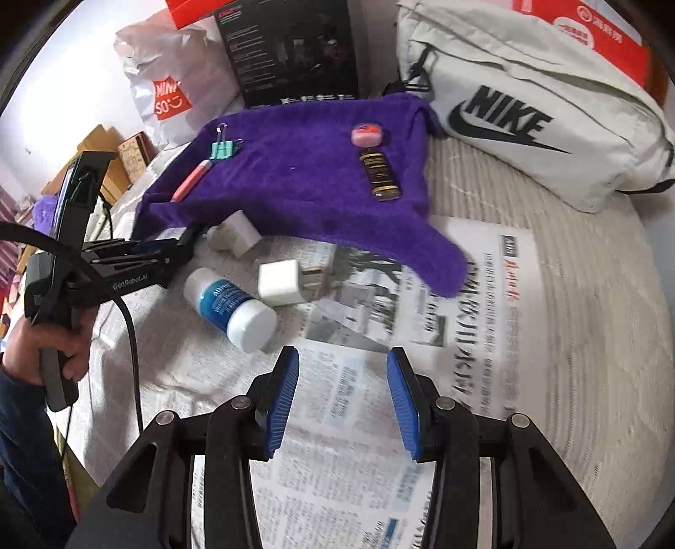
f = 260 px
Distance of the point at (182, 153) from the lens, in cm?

Approximately 29.2 cm.

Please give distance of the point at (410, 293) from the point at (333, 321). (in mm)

Approximately 59 mm.

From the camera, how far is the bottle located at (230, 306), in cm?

Approximately 16.0 cm.

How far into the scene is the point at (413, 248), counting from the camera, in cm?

Approximately 17.4 cm.

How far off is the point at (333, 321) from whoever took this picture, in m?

Approximately 0.183 m.

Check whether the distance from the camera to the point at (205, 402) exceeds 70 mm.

Yes.

